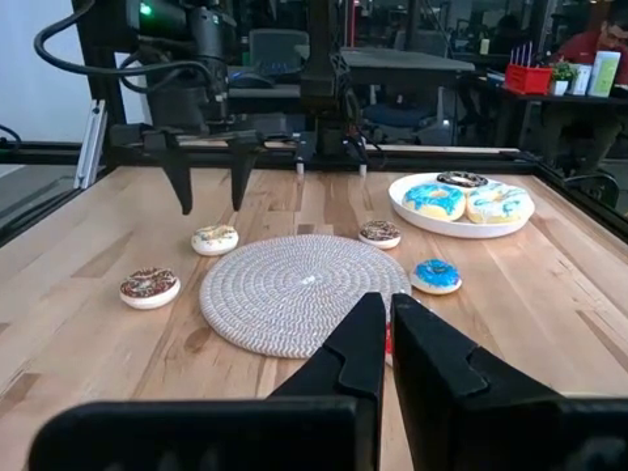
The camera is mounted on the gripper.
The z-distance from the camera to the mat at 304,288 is 39.7 cm.
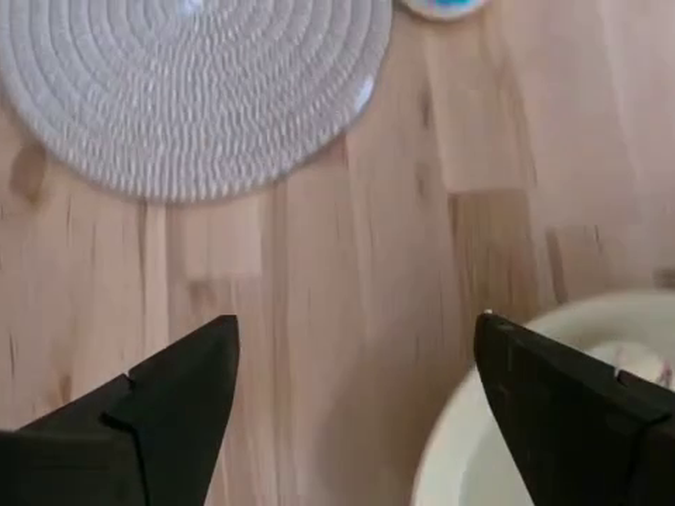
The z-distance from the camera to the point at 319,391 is 20.5 cm.
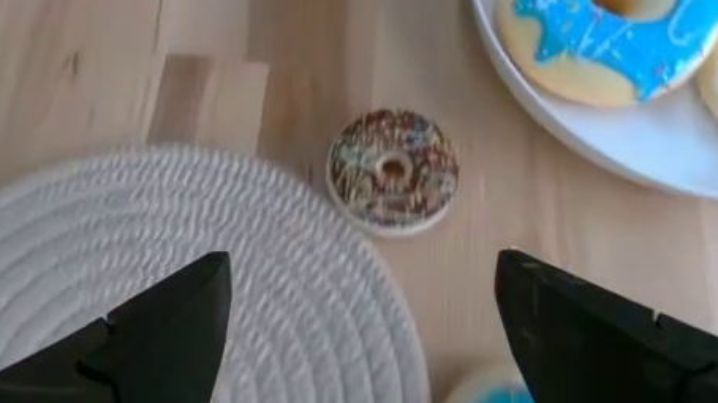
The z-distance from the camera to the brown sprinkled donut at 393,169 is 19.2 cm.
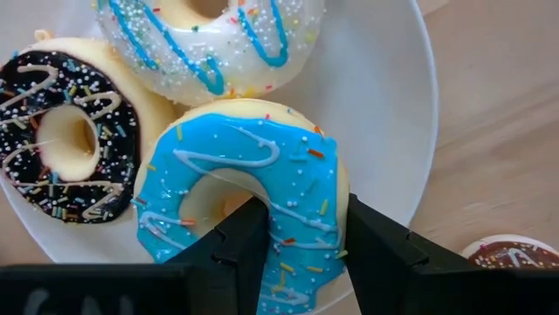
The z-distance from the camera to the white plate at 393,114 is 12.1 cm.
